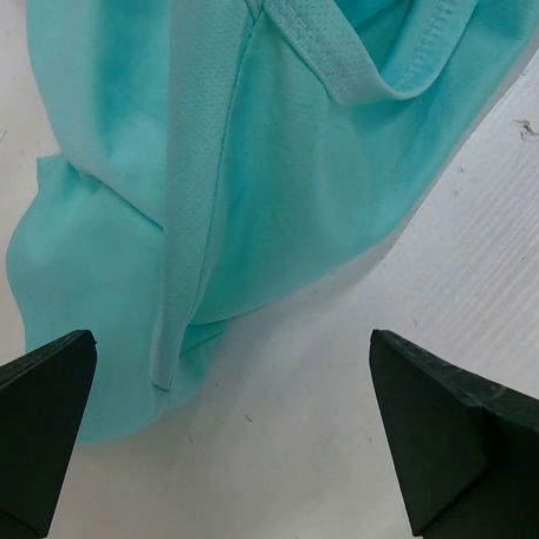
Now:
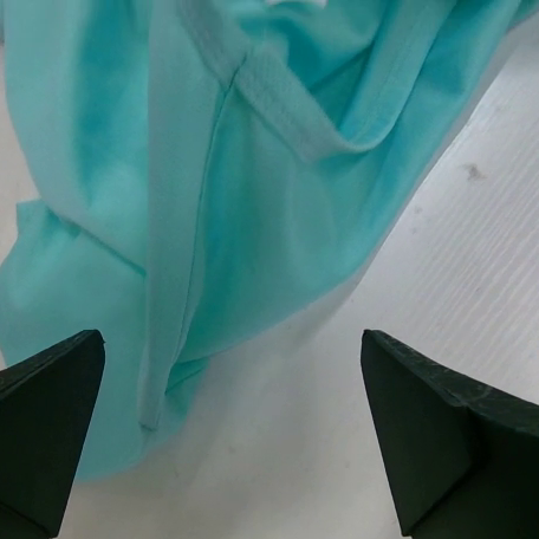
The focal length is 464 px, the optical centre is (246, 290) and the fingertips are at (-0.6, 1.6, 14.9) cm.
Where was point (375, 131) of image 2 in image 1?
[419, 79]
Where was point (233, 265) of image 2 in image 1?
[257, 220]
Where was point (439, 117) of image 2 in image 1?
[490, 67]
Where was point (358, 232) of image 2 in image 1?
[395, 190]
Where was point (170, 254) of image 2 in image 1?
[188, 209]
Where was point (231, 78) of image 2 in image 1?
[261, 2]
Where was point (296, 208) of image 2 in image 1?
[328, 156]
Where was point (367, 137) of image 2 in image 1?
[410, 85]
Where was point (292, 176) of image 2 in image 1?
[325, 121]
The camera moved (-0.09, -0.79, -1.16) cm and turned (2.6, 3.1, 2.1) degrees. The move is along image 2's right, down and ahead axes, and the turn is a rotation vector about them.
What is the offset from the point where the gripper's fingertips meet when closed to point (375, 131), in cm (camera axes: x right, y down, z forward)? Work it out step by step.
Match in image 1: (419, 79)
Lens distortion: small
Without the rotation = (419, 79) rotated by (-2.6, -3.1, -2.1) degrees = (381, 102)
Disparity in y = 102 - 131 = -29 px
Pixels from centre = 102 - 290 = -188 px
Depth = (focal length * move down - pixels from centre * move ahead) / disparity = (464 * (-0.79) - (-188) * (-1.16)) / (-29) = (-366.56 - 218.08) / (-29) = -584.64 / (-29) = 20.2 cm
Right of the camera = (x - centre x) * depth / focal length = (375 - 246) * 20.2 / 464 = 5.6 cm
Down from the camera = (y - centre y) * depth / focal length = (131 - 290) * 20.2 / 464 = -6.9 cm
From the fingertips = (right, down, depth) - fingertips = (5.6, -6.9, 20.2) - (-0.6, 1.6, 14.9) = (6.2, -8.5, 5.3) cm
Between the fingers? no
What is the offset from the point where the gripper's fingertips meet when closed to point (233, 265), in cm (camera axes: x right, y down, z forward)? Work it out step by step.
Match in image 1: (257, 220)
Lens distortion: small
Without the rotation = (257, 220) rotated by (-2.6, -3.1, -2.1) degrees = (230, 241)
Disparity in y = 241 - 265 = -24 px
Pixels from centre = 241 - 290 = -49 px
Depth = (focal length * move down - pixels from centre * move ahead) / disparity = (464 * (-0.79) - (-49) * (-1.16)) / (-24) = (-366.56 - 56.84) / (-24) = -423.4 / (-24) = 17.6 cm
Right of the camera = (x - centre x) * depth / focal length = (233 - 246) * 17.6 / 464 = -0.5 cm
Down from the camera = (y - centre y) * depth / focal length = (265 - 290) * 17.6 / 464 = -0.9 cm
From the fingertips = (right, down, depth) - fingertips = (-0.5, -0.9, 17.6) - (-0.6, 1.6, 14.9) = (0.1, -2.5, 2.7) cm
Between the fingers? no
